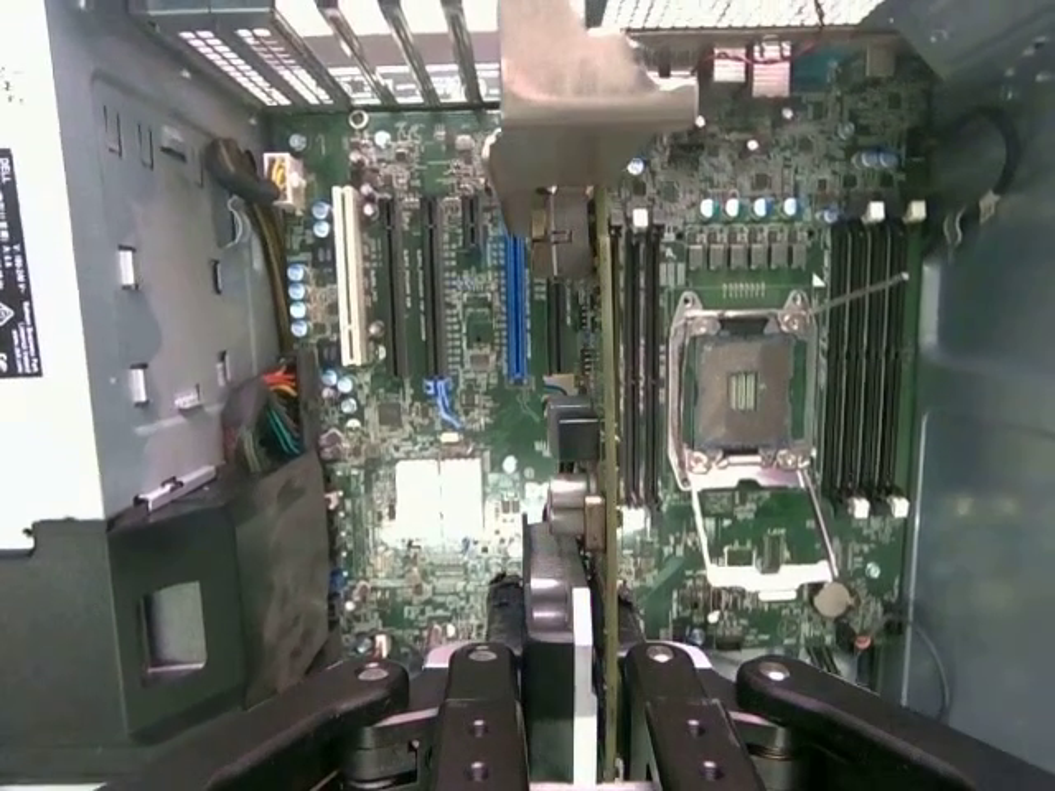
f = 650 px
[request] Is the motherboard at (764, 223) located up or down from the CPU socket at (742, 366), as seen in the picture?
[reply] up
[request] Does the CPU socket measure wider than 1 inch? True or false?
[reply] true
